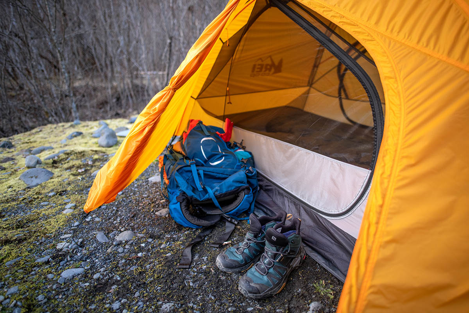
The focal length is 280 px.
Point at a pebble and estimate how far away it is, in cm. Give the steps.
Pixel: (35, 176)
Opposite edges: (19, 178), (53, 173)
Size in pixels = √((53 - 19)² + (178 - 173)²) = 34 px
Actual size ≈ 20.5 cm
Depth = focal length × actual size / size in pixels = 280 × 20.5 / 34 = 168.8 cm
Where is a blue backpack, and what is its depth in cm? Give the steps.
Pixel: (208, 177)
Opposite edges: (190, 121), (233, 227)
Size in pixels = √((233 - 190)² + (227 - 121)²) = 114 px
Actual size ≈ 54.1 cm
Depth = focal length × actual size / size in pixels = 280 × 54.1 / 114 = 132.9 cm
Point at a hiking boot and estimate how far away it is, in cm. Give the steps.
Pixel: (274, 261)
Opposite edges: (251, 297), (299, 220)
Size in pixels = √((299 - 251)² + (297 - 220)²) = 91 px
Actual size ≈ 31.5 cm
Depth = focal length × actual size / size in pixels = 280 × 31.5 / 91 = 96.9 cm
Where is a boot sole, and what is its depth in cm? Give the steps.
Pixel: (281, 284)
Opposite edges: (251, 298), (305, 256)
Size in pixels = √((305 - 251)² + (298 - 256)²) = 68 px
Actual size ≈ 23.4 cm
Depth = focal length × actual size / size in pixels = 280 × 23.4 / 68 = 96.4 cm
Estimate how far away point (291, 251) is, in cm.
99.0
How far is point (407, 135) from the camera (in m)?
0.782
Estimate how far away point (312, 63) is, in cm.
121.0
